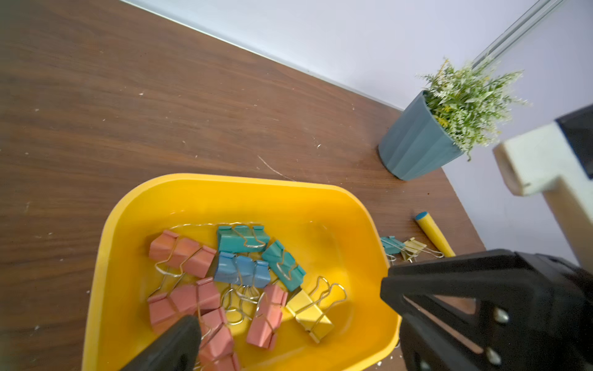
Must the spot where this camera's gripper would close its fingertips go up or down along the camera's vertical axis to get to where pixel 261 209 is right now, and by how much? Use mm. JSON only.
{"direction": "up", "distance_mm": 41}

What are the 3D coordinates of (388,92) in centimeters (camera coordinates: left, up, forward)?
(-25.7, 28.6, 58.5)

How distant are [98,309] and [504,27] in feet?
2.807

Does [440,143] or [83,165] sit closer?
[83,165]

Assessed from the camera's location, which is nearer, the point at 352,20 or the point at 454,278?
the point at 454,278

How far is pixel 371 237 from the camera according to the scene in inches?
9.67

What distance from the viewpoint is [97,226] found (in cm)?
18.2

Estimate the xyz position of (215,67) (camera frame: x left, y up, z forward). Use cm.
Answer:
(13.3, 20.4, 33.9)

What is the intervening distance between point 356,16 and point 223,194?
43.6cm

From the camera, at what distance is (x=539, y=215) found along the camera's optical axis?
0.469 meters

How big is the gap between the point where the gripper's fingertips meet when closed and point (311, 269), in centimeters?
16.6

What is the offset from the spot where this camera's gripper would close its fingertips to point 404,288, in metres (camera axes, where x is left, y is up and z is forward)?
(-0.075, -0.006, 0.051)

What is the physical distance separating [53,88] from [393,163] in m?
0.500

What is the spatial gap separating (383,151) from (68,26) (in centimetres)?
50.8

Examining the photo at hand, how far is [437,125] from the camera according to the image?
339 millimetres

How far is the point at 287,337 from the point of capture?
0.699 ft

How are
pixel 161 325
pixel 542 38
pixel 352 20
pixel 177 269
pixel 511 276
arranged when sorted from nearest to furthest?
pixel 511 276
pixel 161 325
pixel 177 269
pixel 352 20
pixel 542 38

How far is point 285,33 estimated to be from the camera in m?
0.408

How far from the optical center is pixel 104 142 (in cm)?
21.5

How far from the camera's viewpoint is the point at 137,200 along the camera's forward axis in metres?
0.150

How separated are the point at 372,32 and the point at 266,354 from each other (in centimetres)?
56.2

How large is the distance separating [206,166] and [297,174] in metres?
0.130

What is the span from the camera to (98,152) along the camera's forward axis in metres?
0.208

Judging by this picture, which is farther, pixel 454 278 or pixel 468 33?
pixel 468 33

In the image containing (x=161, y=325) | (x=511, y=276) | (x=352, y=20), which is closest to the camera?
(x=511, y=276)

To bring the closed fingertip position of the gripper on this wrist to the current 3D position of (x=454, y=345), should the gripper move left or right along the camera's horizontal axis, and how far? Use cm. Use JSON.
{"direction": "right", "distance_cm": 9.5}

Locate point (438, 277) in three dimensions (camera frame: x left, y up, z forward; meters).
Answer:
(-0.091, -0.045, 0.134)
